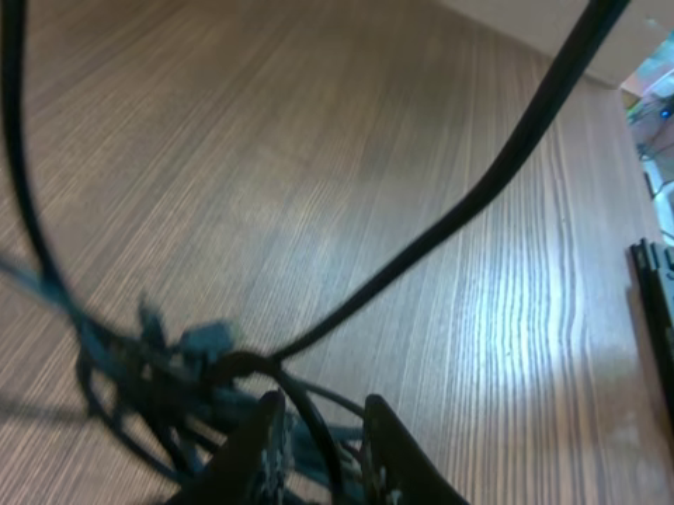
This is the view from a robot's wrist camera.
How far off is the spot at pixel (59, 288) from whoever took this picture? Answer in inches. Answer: about 12.1 inches
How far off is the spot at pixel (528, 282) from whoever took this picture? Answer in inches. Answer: about 18.1 inches
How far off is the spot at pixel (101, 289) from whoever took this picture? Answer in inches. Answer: about 12.5 inches
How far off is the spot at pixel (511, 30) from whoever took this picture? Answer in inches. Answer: about 30.1 inches
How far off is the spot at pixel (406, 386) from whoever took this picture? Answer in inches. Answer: about 13.9 inches
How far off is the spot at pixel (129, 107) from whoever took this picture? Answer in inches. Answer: about 16.4 inches
